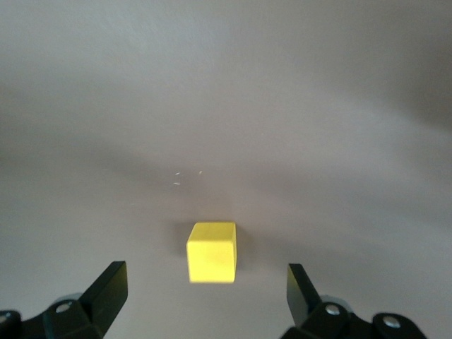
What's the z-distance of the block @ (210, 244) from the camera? 28.6 centimeters
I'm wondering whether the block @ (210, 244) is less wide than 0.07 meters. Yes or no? Yes
